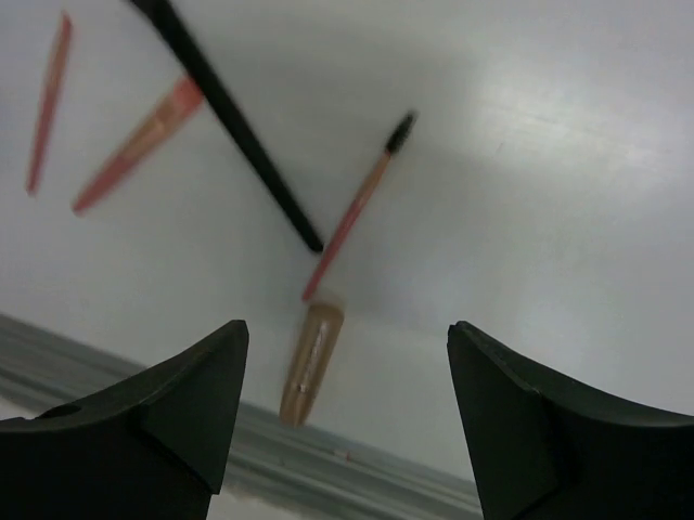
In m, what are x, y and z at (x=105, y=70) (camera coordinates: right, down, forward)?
(-0.127, -0.099, 0.215)

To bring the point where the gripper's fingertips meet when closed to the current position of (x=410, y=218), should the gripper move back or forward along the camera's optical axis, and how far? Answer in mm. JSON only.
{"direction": "forward", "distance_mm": 68}

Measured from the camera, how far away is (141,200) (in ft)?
0.783

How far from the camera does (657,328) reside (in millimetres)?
215

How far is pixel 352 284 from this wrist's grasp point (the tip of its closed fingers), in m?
0.087

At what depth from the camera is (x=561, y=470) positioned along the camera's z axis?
2.75 inches

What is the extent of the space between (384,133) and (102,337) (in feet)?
0.743

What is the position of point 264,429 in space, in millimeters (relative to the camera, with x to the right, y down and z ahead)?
(-61, 111, 286)

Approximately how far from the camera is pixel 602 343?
0.223 m

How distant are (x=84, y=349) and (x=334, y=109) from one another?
0.771 feet

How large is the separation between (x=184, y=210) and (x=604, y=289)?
0.226 meters

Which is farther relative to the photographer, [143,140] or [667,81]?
[143,140]

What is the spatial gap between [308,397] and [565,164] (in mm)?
185

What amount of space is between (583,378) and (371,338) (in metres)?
0.119

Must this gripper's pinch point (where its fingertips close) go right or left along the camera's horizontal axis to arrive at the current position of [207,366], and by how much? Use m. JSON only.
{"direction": "left", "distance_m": 0.034}

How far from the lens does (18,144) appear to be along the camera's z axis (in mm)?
239

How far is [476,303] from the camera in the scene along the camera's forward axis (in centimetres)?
22.7

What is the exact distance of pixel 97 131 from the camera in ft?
0.748

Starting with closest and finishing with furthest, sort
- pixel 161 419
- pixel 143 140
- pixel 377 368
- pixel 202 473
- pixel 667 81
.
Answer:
pixel 161 419
pixel 202 473
pixel 667 81
pixel 143 140
pixel 377 368

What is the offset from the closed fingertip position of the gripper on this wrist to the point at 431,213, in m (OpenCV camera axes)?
(0.041, -0.047, 0.065)

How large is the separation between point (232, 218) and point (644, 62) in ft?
0.672

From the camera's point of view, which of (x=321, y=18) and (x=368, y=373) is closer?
(x=321, y=18)

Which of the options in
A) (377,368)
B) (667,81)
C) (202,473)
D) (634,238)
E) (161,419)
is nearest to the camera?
(161,419)

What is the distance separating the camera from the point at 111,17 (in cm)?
20.5

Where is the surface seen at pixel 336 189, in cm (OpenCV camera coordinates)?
(-0.9, -3.9, 21.7)

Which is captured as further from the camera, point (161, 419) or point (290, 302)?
point (290, 302)

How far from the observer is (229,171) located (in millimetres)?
224
